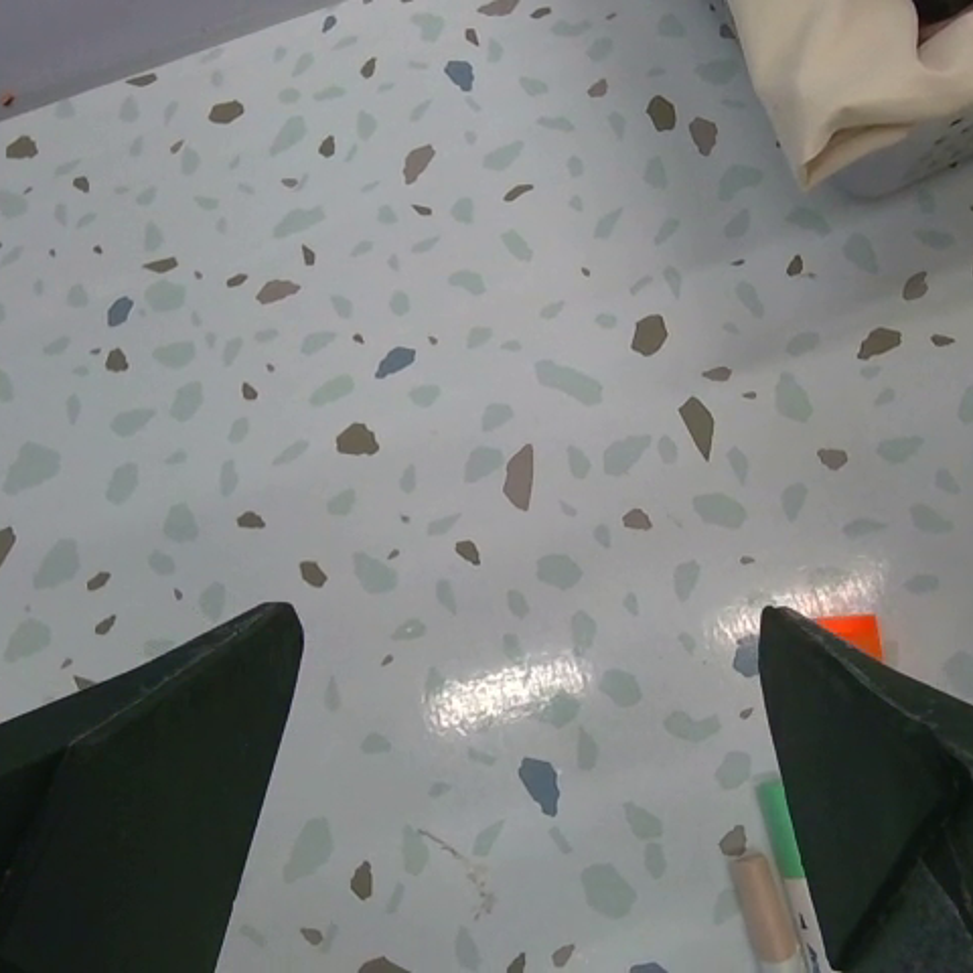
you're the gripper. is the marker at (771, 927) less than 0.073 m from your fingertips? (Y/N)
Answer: N
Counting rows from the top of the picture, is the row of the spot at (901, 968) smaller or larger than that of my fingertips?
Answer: larger
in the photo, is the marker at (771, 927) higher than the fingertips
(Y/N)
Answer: N
